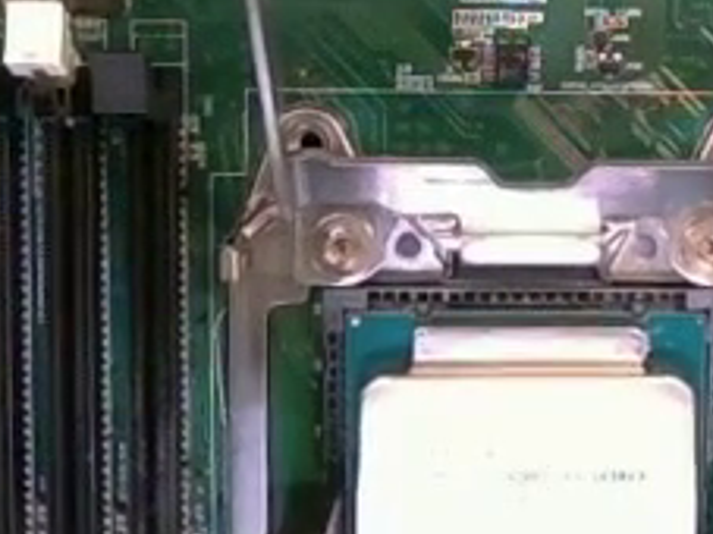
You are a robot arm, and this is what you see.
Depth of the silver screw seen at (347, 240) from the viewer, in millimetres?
Roughly 154 millimetres.
